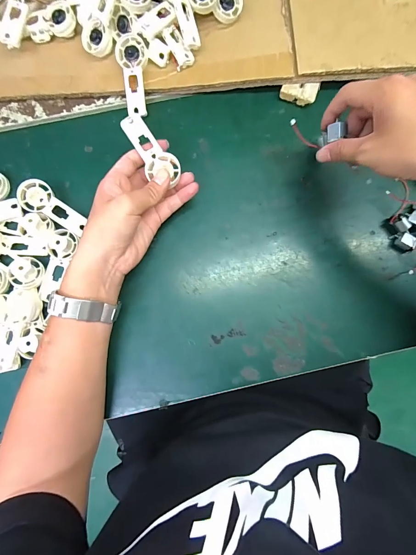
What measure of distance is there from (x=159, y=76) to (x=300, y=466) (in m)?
0.49

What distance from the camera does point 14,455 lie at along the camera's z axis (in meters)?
0.28

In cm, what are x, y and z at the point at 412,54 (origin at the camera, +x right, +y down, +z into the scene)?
(26.4, -28.7, 37.7)

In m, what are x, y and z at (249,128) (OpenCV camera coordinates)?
(0.057, -0.206, 0.403)

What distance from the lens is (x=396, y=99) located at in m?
0.24

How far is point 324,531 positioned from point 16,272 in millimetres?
391

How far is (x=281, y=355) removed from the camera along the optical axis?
0.37 m

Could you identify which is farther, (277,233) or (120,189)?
(277,233)

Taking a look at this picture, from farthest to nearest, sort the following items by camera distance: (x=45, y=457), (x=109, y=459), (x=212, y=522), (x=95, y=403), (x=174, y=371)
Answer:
1. (x=109, y=459)
2. (x=174, y=371)
3. (x=95, y=403)
4. (x=45, y=457)
5. (x=212, y=522)

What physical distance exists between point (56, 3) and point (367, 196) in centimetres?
49.3

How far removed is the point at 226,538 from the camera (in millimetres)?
225

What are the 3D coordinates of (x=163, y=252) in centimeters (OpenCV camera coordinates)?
(-5.7, -3.1, 37.2)

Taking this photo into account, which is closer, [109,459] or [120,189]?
[120,189]

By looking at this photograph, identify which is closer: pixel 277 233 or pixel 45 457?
pixel 45 457

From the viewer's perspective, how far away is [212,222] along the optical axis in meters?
0.39

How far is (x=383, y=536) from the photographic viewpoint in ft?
0.63

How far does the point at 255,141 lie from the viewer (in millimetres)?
403

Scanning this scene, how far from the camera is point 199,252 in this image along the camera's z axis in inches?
15.04

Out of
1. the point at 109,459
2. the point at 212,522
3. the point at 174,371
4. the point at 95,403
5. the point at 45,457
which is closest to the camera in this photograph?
the point at 212,522

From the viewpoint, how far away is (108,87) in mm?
393

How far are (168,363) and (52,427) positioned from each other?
5.37 inches

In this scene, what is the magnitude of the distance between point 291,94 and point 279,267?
234mm

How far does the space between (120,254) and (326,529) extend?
0.29 meters
